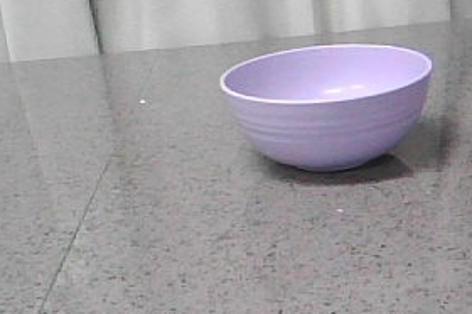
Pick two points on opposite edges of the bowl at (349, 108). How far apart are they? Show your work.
True size ≈ 11.3 cm
Edge pixels: (231, 108), (422, 108)
Size in pixels = 422 - 231 = 191 px
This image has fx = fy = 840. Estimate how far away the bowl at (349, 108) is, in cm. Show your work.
Depth = focal length * true size / size in pixels = 840 * 11.3 / 191 = 49.7 cm
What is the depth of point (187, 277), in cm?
41.2
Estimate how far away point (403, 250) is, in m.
0.419
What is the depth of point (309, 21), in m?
0.909
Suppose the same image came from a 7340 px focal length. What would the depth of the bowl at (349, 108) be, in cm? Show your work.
Depth = focal length * true size / size in pixels = 7340 * 11.3 / 191 = 434.3 cm
